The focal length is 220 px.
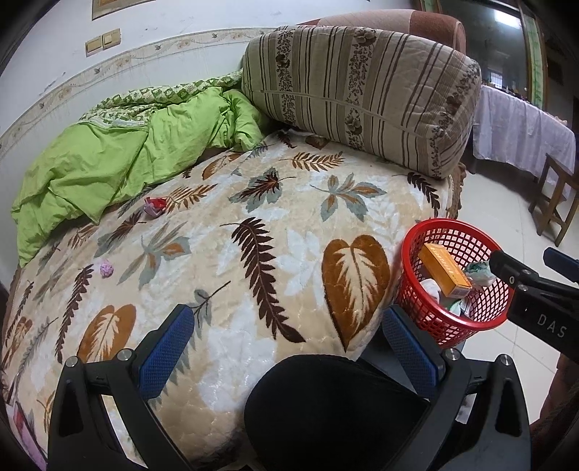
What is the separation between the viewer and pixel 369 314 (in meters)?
0.264

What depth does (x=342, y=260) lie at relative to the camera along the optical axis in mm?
294

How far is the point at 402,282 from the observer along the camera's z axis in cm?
27.8

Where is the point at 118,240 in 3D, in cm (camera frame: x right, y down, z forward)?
(-38.7, -0.2, 39.9)

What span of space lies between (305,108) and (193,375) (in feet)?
2.345

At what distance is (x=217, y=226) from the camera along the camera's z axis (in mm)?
387

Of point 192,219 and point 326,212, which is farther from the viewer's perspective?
point 192,219

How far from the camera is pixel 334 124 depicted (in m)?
0.576

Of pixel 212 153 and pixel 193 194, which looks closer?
pixel 193 194

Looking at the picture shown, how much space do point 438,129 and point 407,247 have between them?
0.276 metres

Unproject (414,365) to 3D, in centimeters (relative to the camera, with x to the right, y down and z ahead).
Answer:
(5.2, 5.1, 7.1)

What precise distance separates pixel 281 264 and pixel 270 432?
20.6 centimetres

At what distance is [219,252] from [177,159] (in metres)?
0.475

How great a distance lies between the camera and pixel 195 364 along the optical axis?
201mm

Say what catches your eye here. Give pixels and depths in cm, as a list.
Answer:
- orange box (447, 270): 25.5 cm
- small pink wad (107, 269): 31.3 cm
- leaf-print blanket (253, 232): 35.6 cm
- striped cushion (362, 94): 44.2 cm
- red wrapper (156, 205): 42.8 cm
- green quilt (109, 159): 48.3 cm

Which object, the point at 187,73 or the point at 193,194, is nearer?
the point at 193,194

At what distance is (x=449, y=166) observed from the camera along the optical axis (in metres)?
0.382

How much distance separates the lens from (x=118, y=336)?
221 mm
